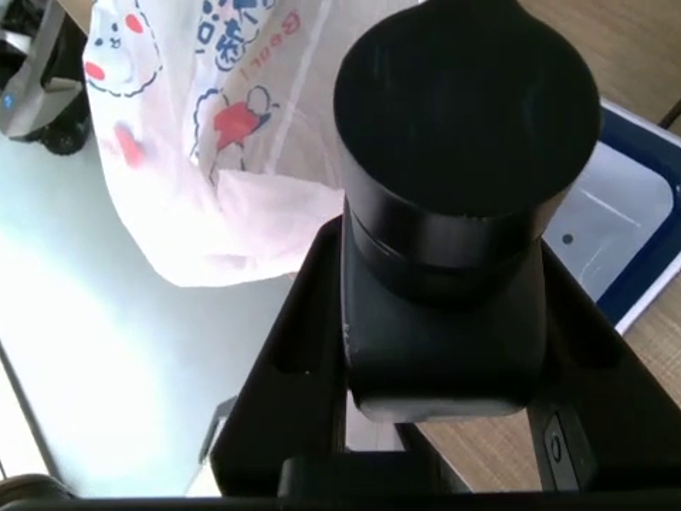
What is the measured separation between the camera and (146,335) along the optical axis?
155.8 centimetres

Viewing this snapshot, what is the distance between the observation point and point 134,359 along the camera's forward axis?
1.581m

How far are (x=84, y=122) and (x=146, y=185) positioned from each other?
181.3 centimetres

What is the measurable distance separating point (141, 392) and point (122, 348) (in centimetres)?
17.1

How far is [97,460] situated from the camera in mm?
1634

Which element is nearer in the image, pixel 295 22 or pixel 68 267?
pixel 295 22

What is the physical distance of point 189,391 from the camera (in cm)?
143.2

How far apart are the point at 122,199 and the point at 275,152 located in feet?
0.396

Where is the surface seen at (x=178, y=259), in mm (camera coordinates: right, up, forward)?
(-96, -2, 287)

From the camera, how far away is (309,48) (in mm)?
357

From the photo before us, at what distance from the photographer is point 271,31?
0.369m

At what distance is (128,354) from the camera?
1.601 m

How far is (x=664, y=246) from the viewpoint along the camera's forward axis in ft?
0.537

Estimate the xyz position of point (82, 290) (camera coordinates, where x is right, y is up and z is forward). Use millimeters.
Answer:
(-932, -127, 1774)

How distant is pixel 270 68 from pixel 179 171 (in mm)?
119

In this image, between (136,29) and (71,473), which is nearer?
(136,29)

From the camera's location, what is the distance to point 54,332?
184.8 centimetres

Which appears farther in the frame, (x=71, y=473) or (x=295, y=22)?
(x=71, y=473)

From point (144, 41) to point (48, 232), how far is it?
1935 millimetres

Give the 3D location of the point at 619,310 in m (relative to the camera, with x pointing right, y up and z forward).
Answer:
(0.110, -0.022, 0.172)

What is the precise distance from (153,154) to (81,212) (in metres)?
1.751
